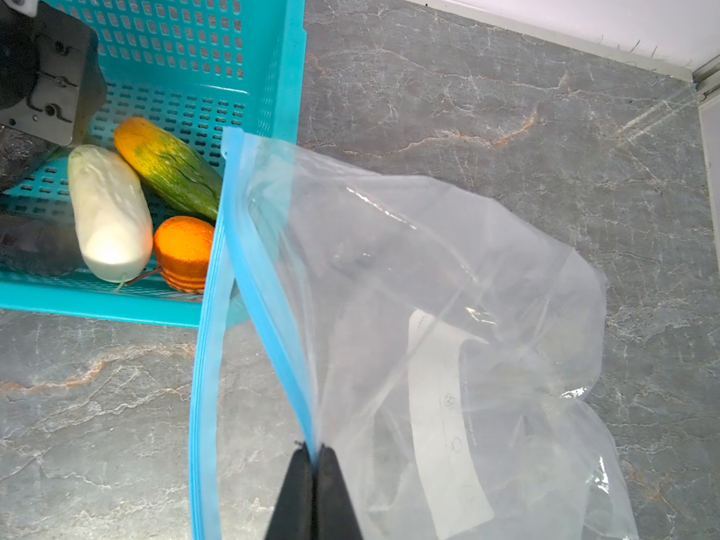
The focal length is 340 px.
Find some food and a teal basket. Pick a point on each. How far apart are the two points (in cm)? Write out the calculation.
Food: at (173, 168), depth ≈ 26.1 cm
Teal basket: at (200, 49), depth ≈ 30.4 cm
Offset in the image plane ≈ 11.4 cm
Depth offset = 30.4 − 26.1 = 4.3 cm
Straight-line distance = √(offset in the image plane² + depth offset²) = √(11.4² + 4.3²) = 12.2 cm
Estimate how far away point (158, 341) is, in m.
0.281
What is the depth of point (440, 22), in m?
0.396
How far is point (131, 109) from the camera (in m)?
0.320
